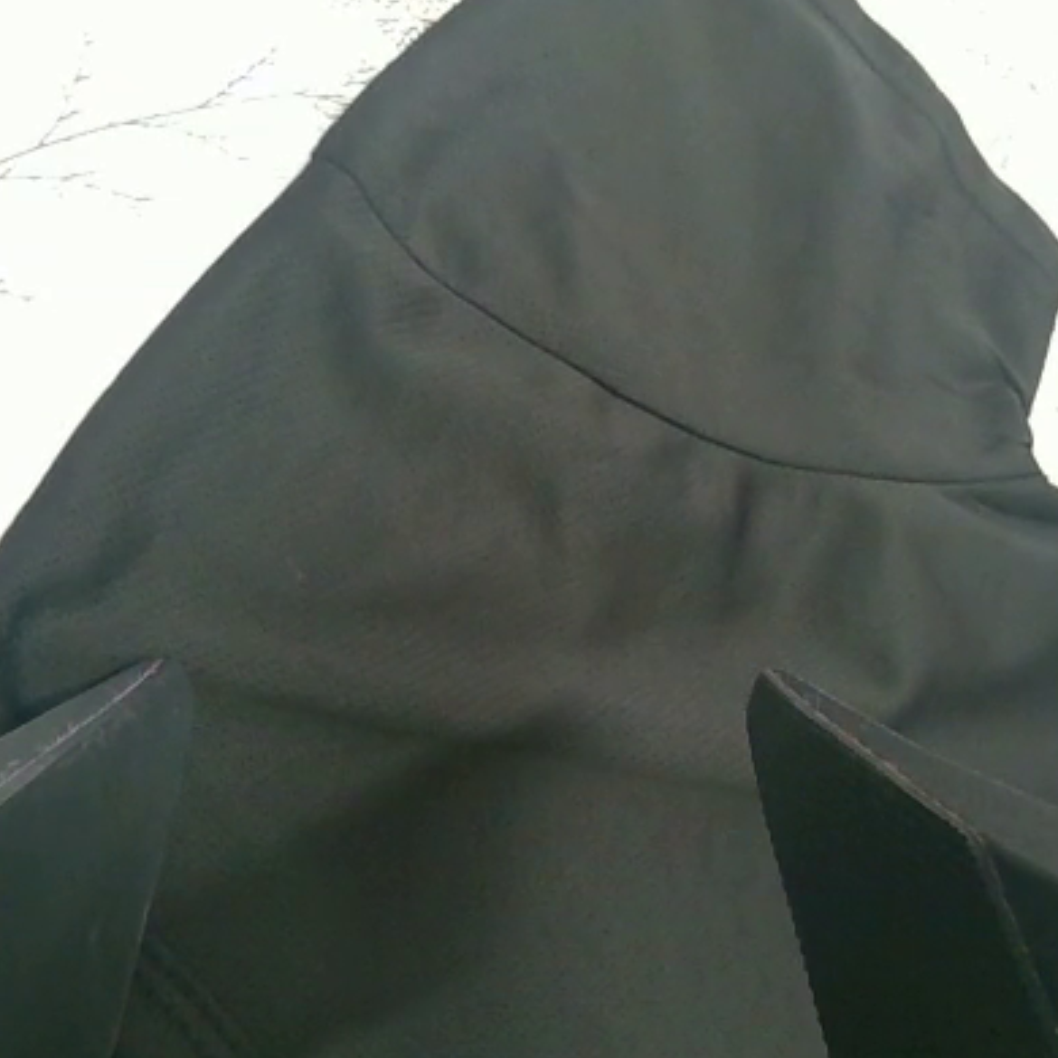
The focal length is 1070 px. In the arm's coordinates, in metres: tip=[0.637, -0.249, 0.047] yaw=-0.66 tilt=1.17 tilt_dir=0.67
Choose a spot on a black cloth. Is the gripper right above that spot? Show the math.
Black cloth: pixel (603, 400)
Spot straight below the gripper: (392, 700)
Offset right in the image ≈ 0.041 m
Offset up in the image ≈ 0.057 m
Image right, in the arm's axes = (cos(yaw), sin(yaw)) = (cos(-0.66), sin(-0.66)) = (0.790, -0.613)
Image up, in the arm's axes = (-sin(yaw), cos(yaw)) = (0.613, 0.790)
Move = offset right * image right + offset up * image up = 0.041 * (0.790, -0.613) + 0.057 * (0.613, 0.790) = (0.067, 0.020) m
Goal = tip + move = (0.637, -0.249) + (0.067, 0.020) = (0.704, -0.229) m
Distance to move = sqrt(0.067^2 + 0.020^2) = 0.070 m
Lined up (within 0.02 m)? 0.070 >= 0.02, so no
